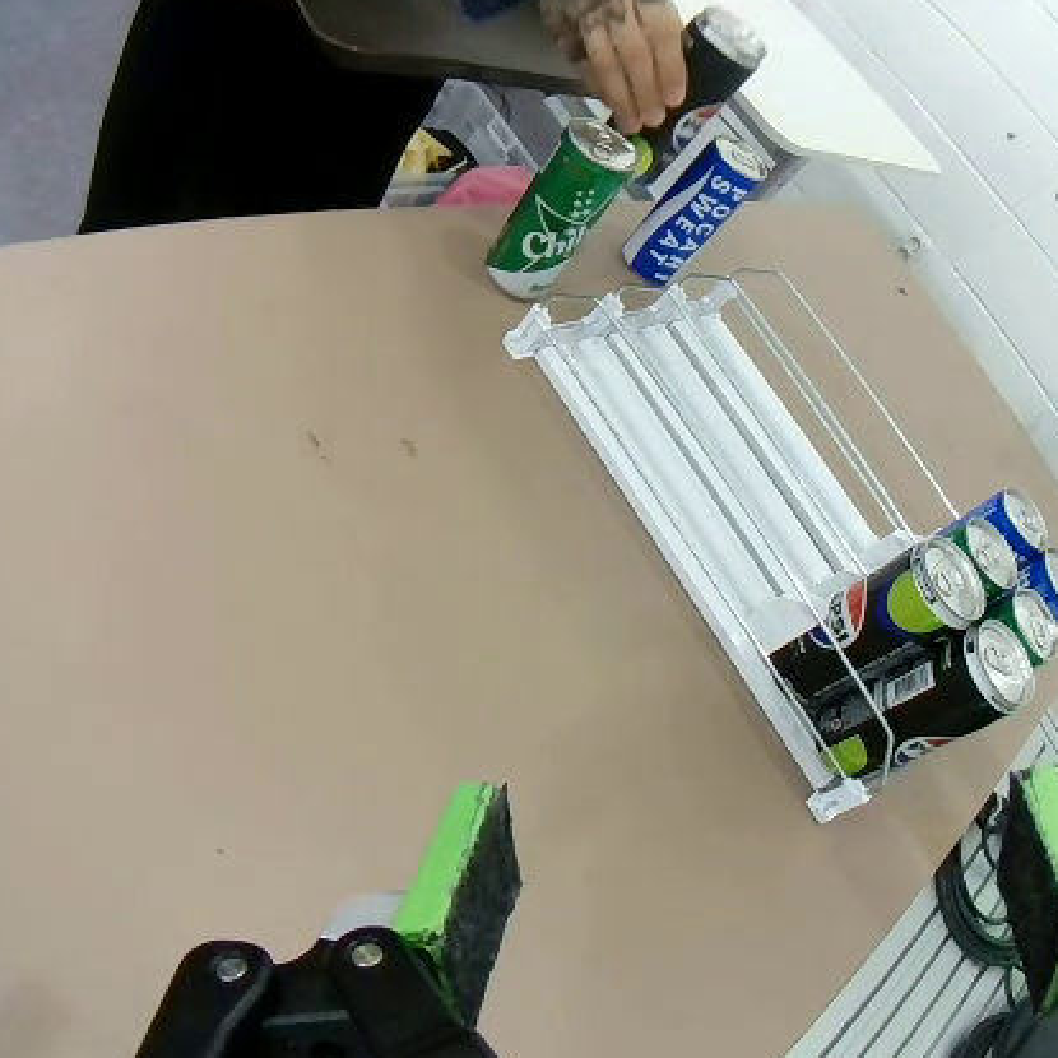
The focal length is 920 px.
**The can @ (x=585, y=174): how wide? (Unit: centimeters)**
4.5

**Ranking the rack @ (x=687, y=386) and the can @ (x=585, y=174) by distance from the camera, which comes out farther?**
rack

